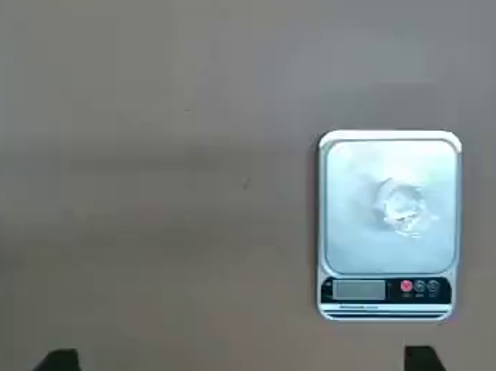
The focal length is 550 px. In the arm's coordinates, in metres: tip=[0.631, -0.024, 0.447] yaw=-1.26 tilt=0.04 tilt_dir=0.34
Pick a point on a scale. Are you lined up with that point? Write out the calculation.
Scale: pixel (391, 184)
Spot straight below the gripper: (271, 178)
Offset right in the picture ≈ 0.122 m
Offset up in the picture ≈ -0.003 m
Picture right, in the arm's axes = (cos(yaw), sin(yaw)) = (cos(-1.26), sin(-1.26)) = (0.306, -0.952)
Picture up, in the arm's axes = (-sin(yaw), cos(yaw)) = (0.952, 0.306)
Move = offset right × picture right + offset up × picture up = 0.122 × (0.306, -0.952) + (-0.003) × (0.952, 0.306) = (0.034, -0.117) m
Goal = tip + move = (0.631, -0.024) + (0.034, -0.117) = (0.665, -0.141) m
Length of the move = √(0.034² + (-0.117)²) = 0.122 m
Lined up (within 0.02 m)? 0.122 ≥ 0.02, so no
